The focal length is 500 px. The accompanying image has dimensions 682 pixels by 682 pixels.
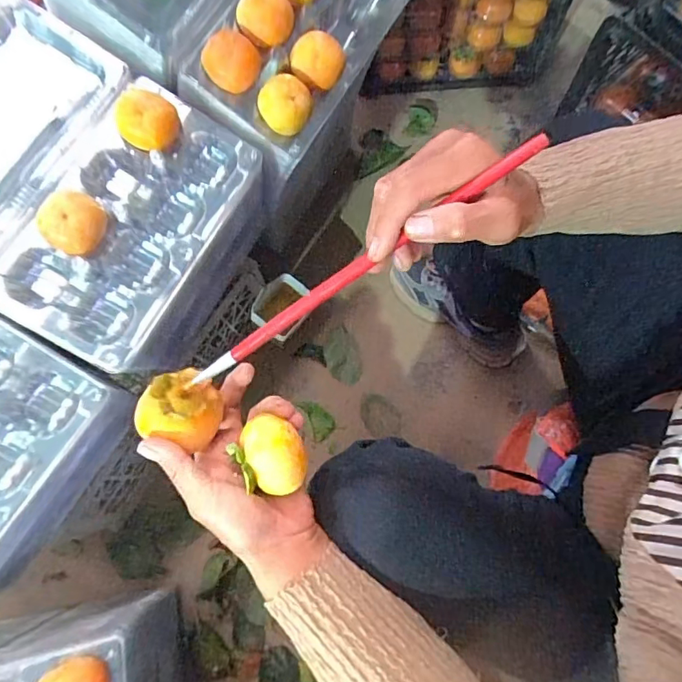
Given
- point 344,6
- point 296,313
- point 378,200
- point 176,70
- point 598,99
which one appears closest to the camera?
point 378,200

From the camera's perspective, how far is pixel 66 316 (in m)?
0.463

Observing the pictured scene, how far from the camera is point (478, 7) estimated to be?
33.04 inches

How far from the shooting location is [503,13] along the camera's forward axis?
83.7 centimetres

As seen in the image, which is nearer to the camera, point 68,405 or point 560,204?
point 560,204

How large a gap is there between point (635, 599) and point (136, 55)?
598mm

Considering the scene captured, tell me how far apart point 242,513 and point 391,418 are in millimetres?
510

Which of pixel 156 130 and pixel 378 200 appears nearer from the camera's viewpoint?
pixel 378 200

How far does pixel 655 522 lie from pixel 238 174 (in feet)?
1.473

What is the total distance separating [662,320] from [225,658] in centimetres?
72.8

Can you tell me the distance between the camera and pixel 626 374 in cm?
48.4

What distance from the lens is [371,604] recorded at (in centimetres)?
34.1

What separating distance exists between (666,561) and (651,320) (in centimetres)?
24.6

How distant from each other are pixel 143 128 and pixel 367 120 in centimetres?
56.9

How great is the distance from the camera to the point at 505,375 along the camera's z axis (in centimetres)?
82.5

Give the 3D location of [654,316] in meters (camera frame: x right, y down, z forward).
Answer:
(0.286, -0.023, 0.448)

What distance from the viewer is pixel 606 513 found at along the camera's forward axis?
0.428 meters

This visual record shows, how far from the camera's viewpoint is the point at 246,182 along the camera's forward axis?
507 mm

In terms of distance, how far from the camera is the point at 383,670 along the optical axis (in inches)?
12.72

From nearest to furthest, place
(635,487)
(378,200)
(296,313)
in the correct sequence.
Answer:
(378,200) < (296,313) < (635,487)

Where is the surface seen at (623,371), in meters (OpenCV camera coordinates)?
(0.278, 0.028, 0.485)

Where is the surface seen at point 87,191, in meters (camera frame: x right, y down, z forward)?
(-0.241, -0.144, 0.471)

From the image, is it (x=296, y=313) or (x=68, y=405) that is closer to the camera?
(x=296, y=313)
